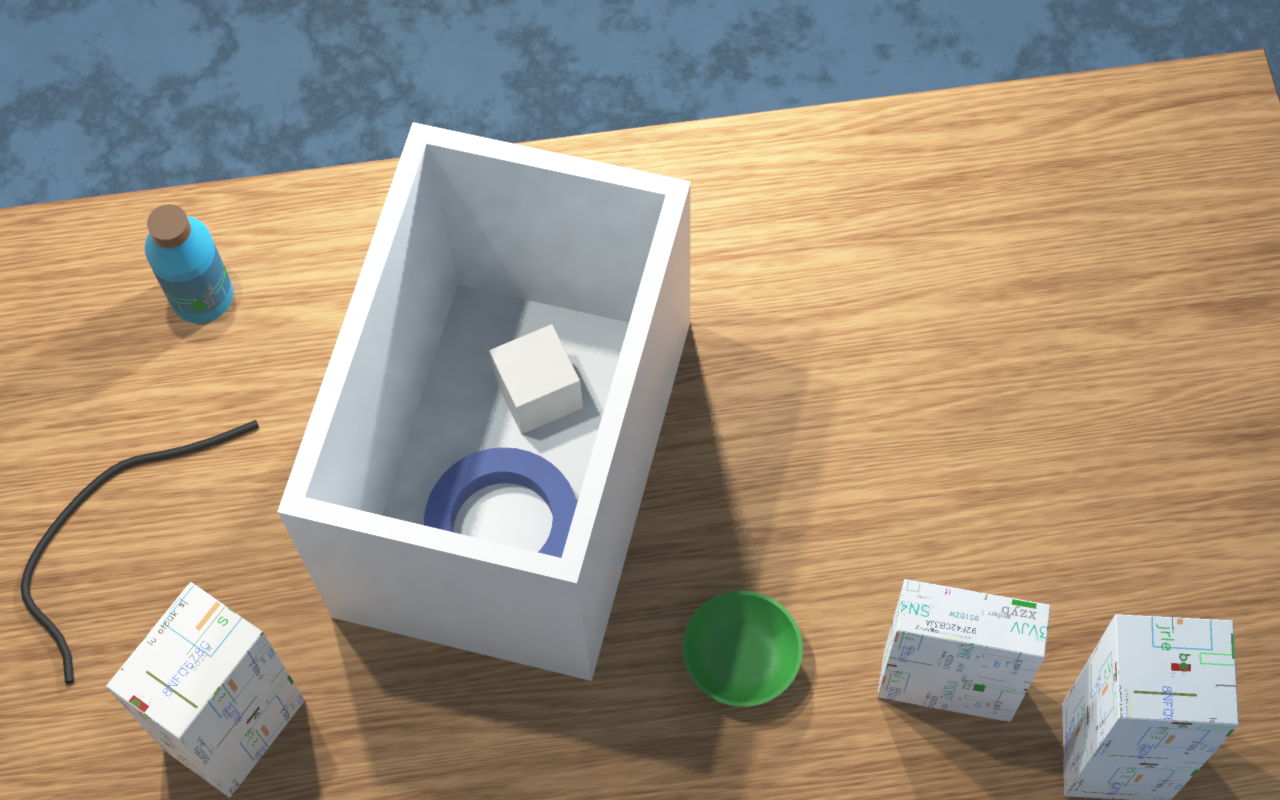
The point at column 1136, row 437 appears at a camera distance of 160 centimetres.
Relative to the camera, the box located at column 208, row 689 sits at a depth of 136 centimetres.
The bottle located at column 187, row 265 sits 158 centimetres from the camera.
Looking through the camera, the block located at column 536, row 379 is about 157 centimetres away.
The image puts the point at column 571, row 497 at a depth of 156 centimetres.
